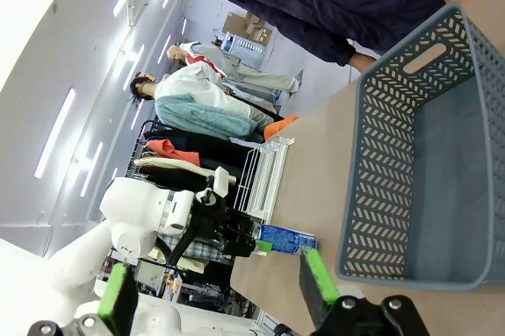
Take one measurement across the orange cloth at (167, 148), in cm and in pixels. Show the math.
Real size: about 33.9 cm
Edge pixels: (147, 143), (199, 157)
Apparent size = sqrt((199 - 147)^2 + (157 - 143)^2) = 54 px
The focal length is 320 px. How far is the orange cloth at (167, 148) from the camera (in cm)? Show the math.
Depth = focal length * real size / apparent size = 320 * 33.9 / 54 = 200.9 cm
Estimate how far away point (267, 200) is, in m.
1.02
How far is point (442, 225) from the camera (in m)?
0.35
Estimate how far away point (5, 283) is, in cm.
138.1
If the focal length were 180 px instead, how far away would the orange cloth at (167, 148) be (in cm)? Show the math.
Depth = focal length * real size / apparent size = 180 * 33.9 / 54 = 113.0 cm
